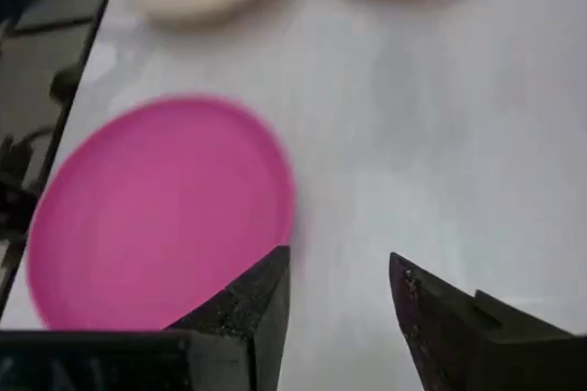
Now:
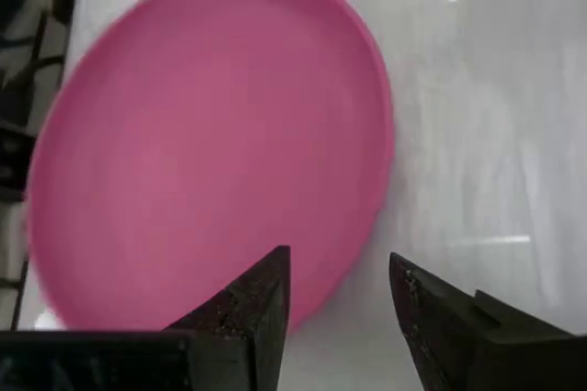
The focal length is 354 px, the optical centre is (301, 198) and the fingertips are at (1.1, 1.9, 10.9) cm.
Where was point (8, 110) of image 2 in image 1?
[13, 169]
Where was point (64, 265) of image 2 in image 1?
[52, 288]
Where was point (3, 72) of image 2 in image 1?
[10, 140]
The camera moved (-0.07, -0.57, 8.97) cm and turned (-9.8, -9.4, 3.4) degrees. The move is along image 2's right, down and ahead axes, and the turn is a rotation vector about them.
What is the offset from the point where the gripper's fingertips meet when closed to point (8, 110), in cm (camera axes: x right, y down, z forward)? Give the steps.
Match in image 1: (13, 169)
Lens distortion: small
Corrected for the turn = (13, 169) rotated by (9.8, 9.4, -3.4) degrees = (91, 127)
Disparity in x = 91 - 8 = 83 px
Pixels from centre = 91 - 301 = -210 px
Depth = (focal length * move right - pixels from centre * move ahead) / disparity = (354 * (-0.07) - (-210) * 8.97) / 83 = (-24.78 - (-1883.7)) / 83 = 1858.92 / 83 = 22.4 cm
Right of the camera ≈ -18.8 cm
Down from the camera ≈ -5.6 cm
From the fingertips = (right, down, depth) - fingertips = (-18.8, -5.6, 22.4) - (1.1, 1.9, 10.9) = (-19.9, -7.5, 11.5) cm
Would the fingertips close on that exact spot? no
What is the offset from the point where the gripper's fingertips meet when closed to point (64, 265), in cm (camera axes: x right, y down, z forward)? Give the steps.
Match in image 1: (52, 288)
Lens distortion: small
Corrected for the turn = (52, 288) rotated by (9.8, 9.4, -3.4) degrees = (139, 232)
Disparity in x = 139 - 64 = 75 px
Pixels from centre = 139 - 301 = -162 px
Depth = (focal length * move right - pixels from centre * move ahead) / disparity = (354 * (-0.07) - (-162) * 8.97) / 75 = (-24.78 - (-1453.14)) / 75 = 1428.36 / 75 = 19.0 cm
Right of the camera = (x - centre x) * depth / focal length = (64 - 301) * 19.0 / 354 = -12.7 cm
Down from the camera = (y - centre y) * depth / focal length = (265 - 198) * 19.0 / 354 = 3.6 cm
From the fingertips = (right, down, depth) - fingertips = (-12.7, 3.6, 19.0) - (1.1, 1.9, 10.9) = (-13.8, 1.7, 8.1) cm
Would the fingertips close on that exact spot? no
